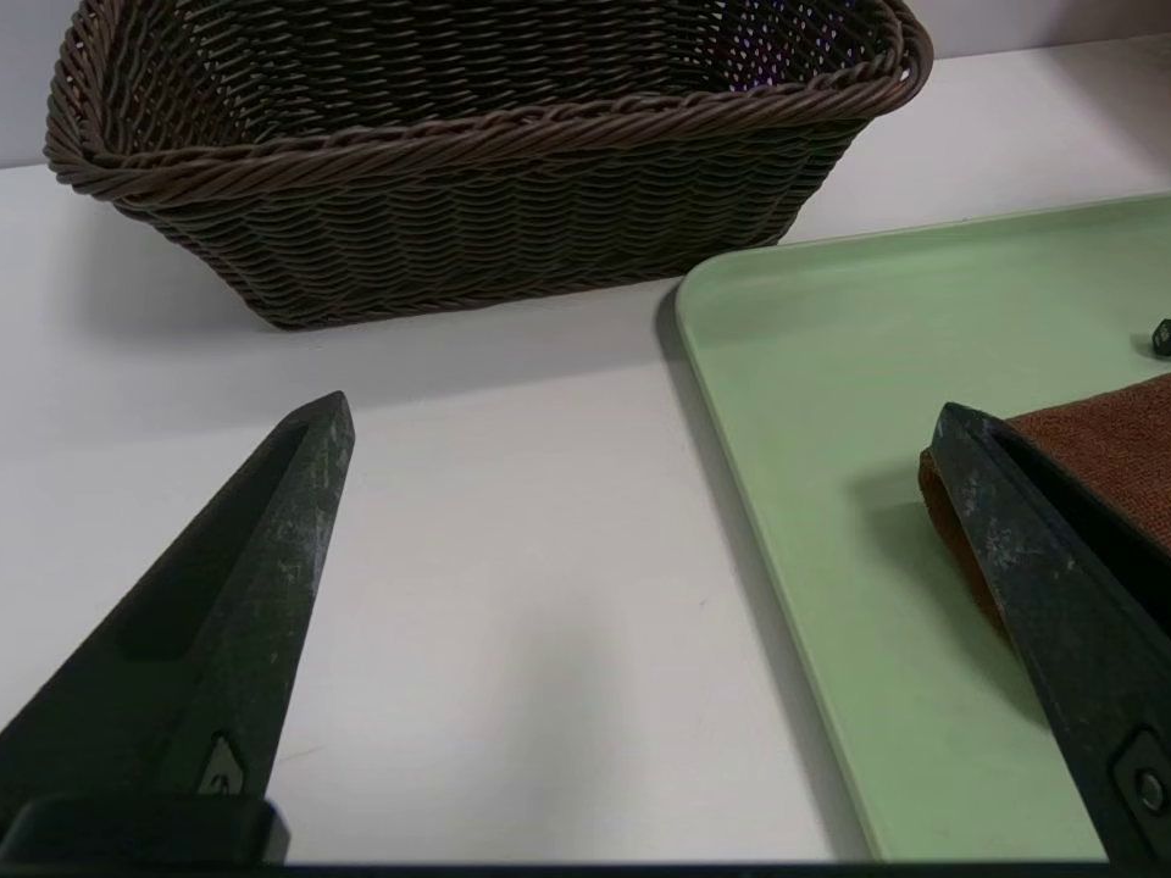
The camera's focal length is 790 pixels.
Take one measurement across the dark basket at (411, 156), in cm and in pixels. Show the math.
True size ≈ 26.4 cm
Opposite edges: (50, 164), (833, 164)
Apparent size = 833 - 50 = 783 px
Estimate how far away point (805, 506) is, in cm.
27.1
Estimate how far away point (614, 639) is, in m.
0.245
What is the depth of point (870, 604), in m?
0.248
